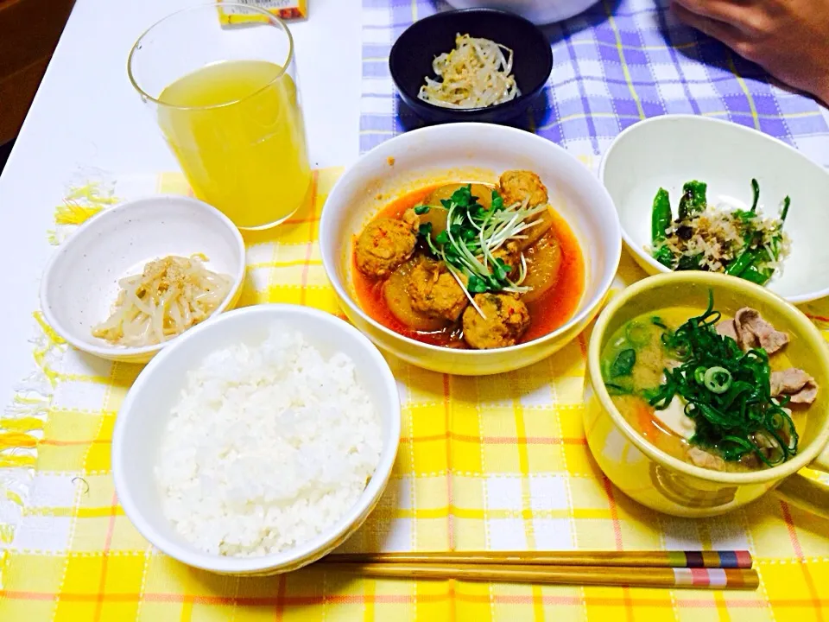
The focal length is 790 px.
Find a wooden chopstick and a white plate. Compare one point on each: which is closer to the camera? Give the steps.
Wooden chopstick: at (564, 575), depth ~ 32.2 cm
White plate: at (127, 256), depth ~ 42.2 cm
Compare the depths: 32.2 < 42.2
Closer to the camera: wooden chopstick
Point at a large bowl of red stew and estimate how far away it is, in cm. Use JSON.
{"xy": [470, 248], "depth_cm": 38.9}
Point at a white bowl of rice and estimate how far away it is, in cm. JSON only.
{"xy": [257, 440], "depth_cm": 33.7}
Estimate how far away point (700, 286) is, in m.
0.336
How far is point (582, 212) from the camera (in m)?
0.407
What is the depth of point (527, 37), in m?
0.493
